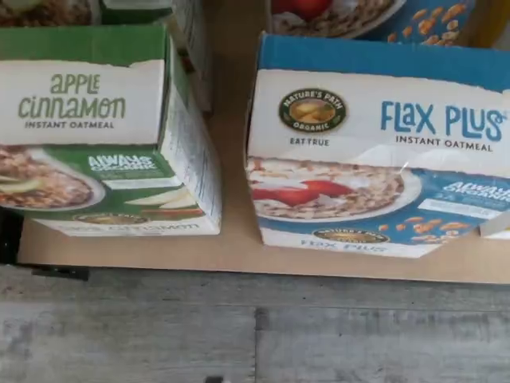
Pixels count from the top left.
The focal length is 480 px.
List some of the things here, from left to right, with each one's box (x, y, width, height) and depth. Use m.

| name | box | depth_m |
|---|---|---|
| green oatmeal box | [0, 25, 222, 211] | 0.212 |
| green oatmeal box | [100, 0, 113, 112] | 0.316 |
| blue oatmeal box | [245, 35, 265, 223] | 0.202 |
| blue oatmeal box | [266, 0, 234, 45] | 0.307 |

